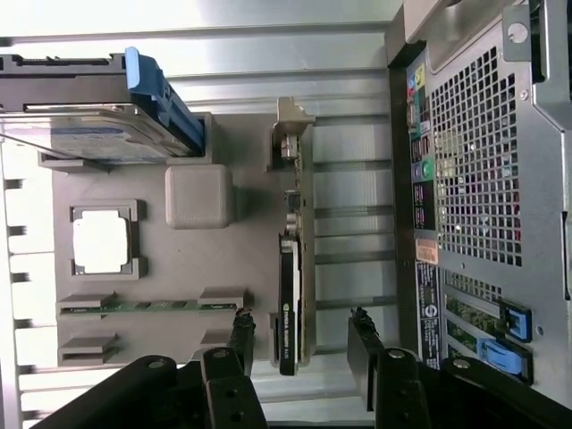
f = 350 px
1. Is the gpu at (291, 268) less than 53 cm from the camera?
Options: Yes | No
Yes
2. From where this photo was taken, how far away is the spot at (274, 96)?
Options: 14 cm | 30 cm
30 cm
3. How far apart, point to point, are the gpu at (291, 268) and the spot at (272, 391)?
Options: 15 cm | 3 cm | 7 cm | 1 cm
15 cm
4. From this vantage point, how far off is the spot at (23, 63)?
Options: 14 cm | 7 cm
14 cm
5. Say which is nearer to the lens: the spot at (272, 391) or the spot at (499, 64).
Options: the spot at (272, 391) | the spot at (499, 64)
the spot at (499, 64)
